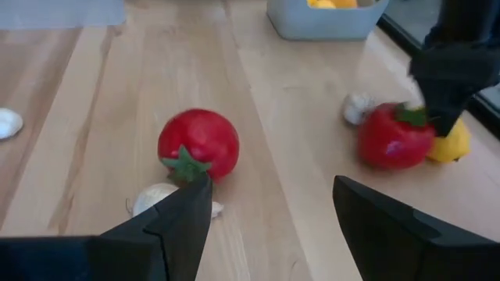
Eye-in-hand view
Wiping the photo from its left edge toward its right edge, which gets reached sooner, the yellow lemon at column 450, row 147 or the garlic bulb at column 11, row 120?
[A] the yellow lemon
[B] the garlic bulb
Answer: [B] the garlic bulb
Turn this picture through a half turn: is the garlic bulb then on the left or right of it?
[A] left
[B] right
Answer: [B] right
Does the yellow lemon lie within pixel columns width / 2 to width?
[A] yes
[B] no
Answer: [A] yes
